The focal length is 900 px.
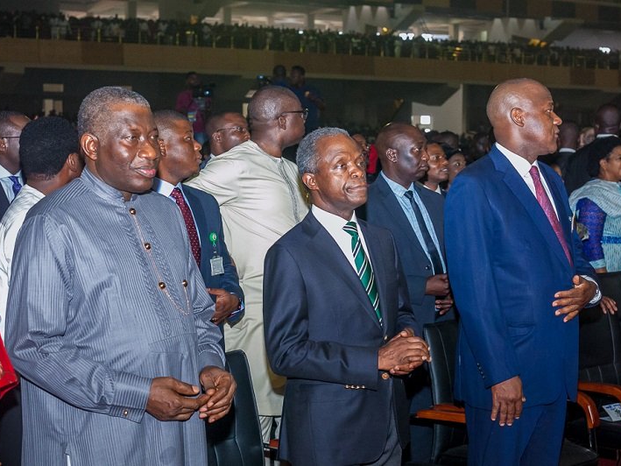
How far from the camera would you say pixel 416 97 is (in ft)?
87.5

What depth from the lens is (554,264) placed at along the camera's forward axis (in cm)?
313

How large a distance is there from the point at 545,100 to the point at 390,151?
145cm

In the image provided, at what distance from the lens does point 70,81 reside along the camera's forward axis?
21.6 metres

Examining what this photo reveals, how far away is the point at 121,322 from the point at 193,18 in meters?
23.1

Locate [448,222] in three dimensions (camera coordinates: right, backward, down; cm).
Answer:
(48, -317, -4)

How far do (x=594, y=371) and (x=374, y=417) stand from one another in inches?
70.9

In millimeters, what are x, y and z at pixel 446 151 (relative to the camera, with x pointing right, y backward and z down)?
(1023, -6775, -617)

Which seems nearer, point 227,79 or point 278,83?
point 278,83

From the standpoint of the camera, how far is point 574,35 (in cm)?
3367

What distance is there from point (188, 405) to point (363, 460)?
0.70 meters

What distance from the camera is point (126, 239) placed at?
2.31 m

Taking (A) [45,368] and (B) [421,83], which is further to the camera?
(B) [421,83]

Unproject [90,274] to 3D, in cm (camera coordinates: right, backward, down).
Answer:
(-55, -223, 10)

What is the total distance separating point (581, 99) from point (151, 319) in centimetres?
2813

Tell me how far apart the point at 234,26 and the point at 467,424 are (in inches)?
810

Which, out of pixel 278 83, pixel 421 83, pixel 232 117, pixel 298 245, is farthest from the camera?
pixel 421 83

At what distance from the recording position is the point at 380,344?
281 centimetres

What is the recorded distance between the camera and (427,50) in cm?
2535

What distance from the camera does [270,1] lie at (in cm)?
2695

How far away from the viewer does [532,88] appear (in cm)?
323

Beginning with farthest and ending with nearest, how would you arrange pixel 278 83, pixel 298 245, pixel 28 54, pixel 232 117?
pixel 28 54 → pixel 278 83 → pixel 232 117 → pixel 298 245

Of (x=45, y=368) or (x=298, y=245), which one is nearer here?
(x=45, y=368)
